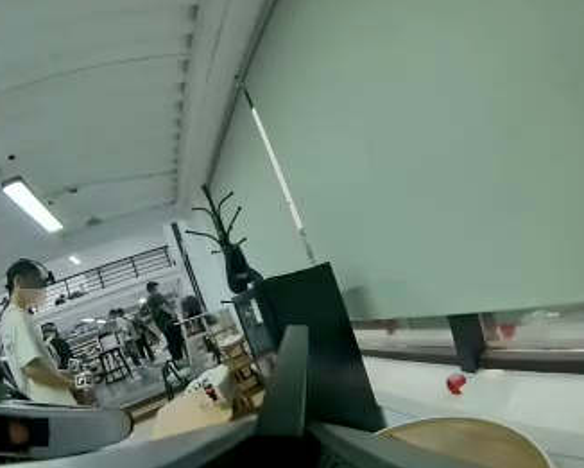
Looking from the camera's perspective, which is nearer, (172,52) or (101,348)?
(172,52)

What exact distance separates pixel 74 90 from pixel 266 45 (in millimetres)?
1439

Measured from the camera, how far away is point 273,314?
1052 mm

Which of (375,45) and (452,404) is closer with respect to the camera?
(452,404)

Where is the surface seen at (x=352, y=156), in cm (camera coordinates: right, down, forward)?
(27.7, -36.4, 127.1)

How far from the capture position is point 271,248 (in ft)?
7.405

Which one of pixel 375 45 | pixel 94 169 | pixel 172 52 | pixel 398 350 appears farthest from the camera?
pixel 94 169

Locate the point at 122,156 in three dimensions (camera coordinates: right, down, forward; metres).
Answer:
(-1.785, -0.884, 2.671)

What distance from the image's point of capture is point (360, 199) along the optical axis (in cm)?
128.1

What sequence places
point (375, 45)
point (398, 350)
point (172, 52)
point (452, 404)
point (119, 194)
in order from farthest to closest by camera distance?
1. point (119, 194)
2. point (172, 52)
3. point (398, 350)
4. point (375, 45)
5. point (452, 404)

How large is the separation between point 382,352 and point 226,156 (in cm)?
223.2

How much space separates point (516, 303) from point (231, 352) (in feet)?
7.969

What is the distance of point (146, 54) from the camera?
5.806ft

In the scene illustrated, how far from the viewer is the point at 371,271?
1.305 meters

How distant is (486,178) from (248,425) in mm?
967

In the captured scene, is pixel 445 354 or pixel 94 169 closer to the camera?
pixel 445 354

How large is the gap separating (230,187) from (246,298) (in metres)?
1.816

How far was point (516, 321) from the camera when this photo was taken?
0.869 metres

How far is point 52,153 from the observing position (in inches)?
80.42

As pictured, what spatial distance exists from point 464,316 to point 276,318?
0.774 m

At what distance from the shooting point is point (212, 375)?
93.97 inches

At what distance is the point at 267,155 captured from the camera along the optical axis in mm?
1950

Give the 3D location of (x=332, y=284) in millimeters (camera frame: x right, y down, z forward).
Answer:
(187, 228, 1227)
